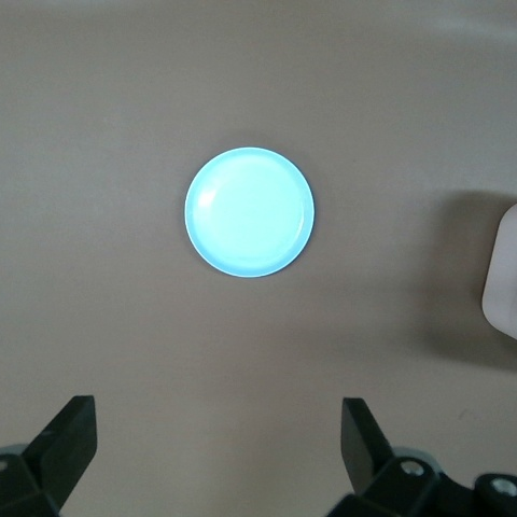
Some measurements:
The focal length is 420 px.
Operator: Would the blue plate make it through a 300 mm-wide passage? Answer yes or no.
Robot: Yes.
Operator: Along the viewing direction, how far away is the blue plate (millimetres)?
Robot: 616 mm.
